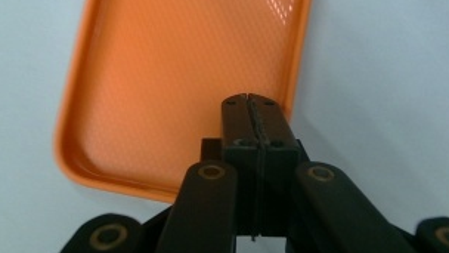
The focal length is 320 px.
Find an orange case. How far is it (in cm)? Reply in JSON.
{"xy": [192, 31], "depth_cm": 11.4}
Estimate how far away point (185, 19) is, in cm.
11.5
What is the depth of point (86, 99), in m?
0.11
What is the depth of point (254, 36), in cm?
11.5
